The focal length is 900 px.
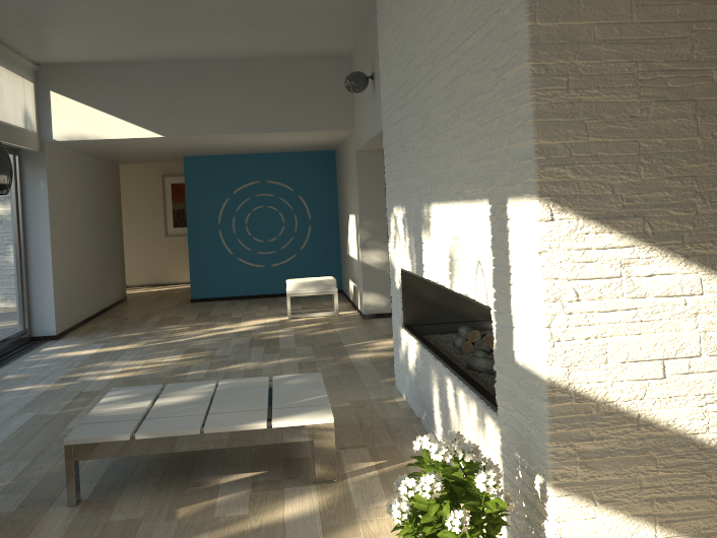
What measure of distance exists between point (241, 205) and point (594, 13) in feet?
37.0

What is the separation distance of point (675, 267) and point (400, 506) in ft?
3.68

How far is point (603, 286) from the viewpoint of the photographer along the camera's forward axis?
9.04 ft

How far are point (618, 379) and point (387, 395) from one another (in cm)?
351

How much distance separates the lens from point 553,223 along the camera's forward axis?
2733mm

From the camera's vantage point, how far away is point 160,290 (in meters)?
16.3

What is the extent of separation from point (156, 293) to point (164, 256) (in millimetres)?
1881

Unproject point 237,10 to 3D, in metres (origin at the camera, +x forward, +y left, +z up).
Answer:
(7.76, 1.05, 2.24)

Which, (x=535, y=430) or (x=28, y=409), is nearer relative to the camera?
(x=535, y=430)

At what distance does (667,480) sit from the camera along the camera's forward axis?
2.81 meters

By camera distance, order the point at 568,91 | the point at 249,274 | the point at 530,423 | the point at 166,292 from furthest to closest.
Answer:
the point at 166,292 → the point at 249,274 → the point at 530,423 → the point at 568,91

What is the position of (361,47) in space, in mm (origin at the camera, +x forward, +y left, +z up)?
(9105, -26, 2267)

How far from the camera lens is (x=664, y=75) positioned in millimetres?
2728

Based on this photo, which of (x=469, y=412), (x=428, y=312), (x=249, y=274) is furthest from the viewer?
(x=249, y=274)

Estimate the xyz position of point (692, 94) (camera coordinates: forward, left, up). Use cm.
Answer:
(275, -104, 54)

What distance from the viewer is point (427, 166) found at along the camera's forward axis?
15.2 ft

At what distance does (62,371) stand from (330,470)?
4.46 meters

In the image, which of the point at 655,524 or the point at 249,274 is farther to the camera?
the point at 249,274

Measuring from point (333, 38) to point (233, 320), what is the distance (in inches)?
149

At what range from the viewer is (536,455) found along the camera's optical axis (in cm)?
290

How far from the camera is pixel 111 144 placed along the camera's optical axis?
1086 centimetres

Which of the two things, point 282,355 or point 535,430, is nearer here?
point 535,430

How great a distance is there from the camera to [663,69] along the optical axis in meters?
2.73
